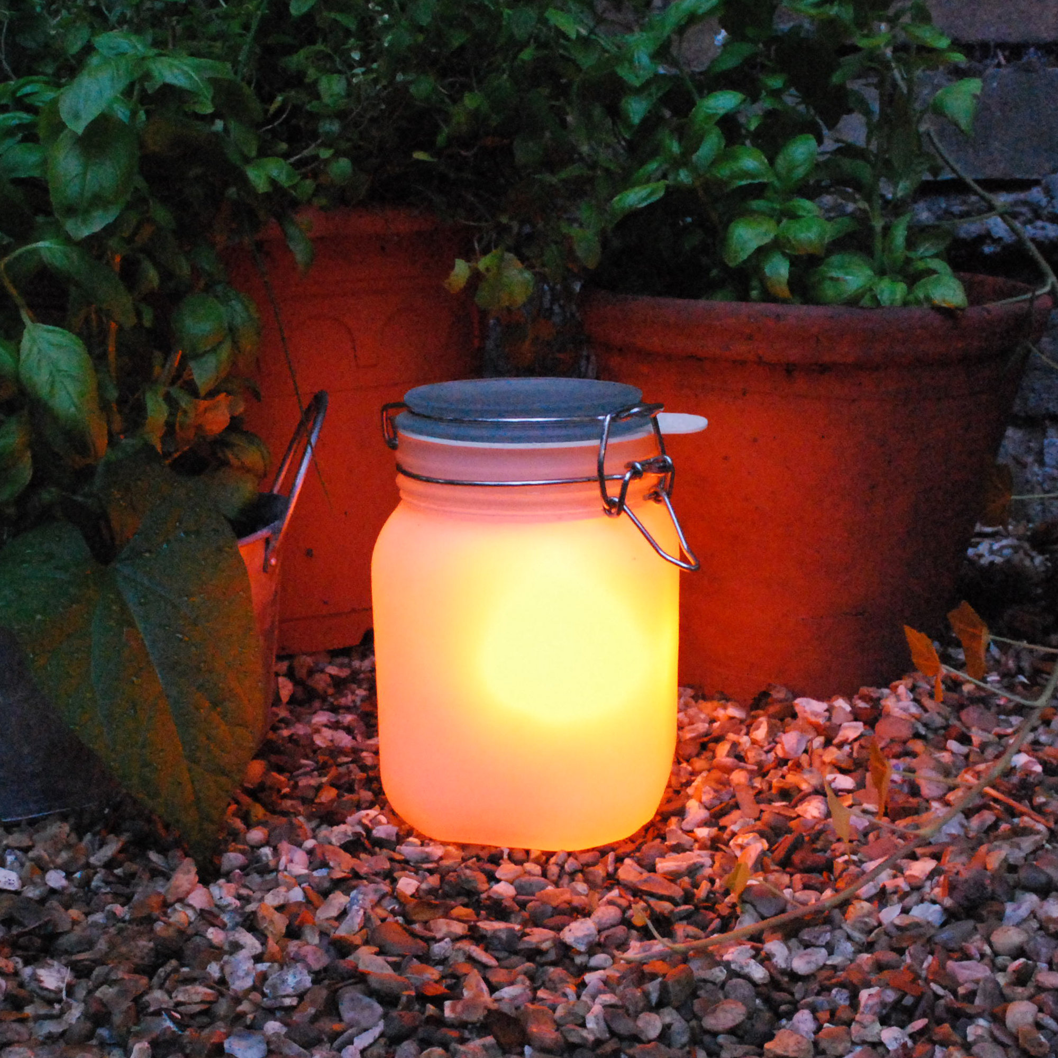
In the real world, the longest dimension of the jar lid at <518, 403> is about 86 mm.
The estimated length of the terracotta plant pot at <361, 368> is 194 mm.
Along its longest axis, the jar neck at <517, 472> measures 89 mm.
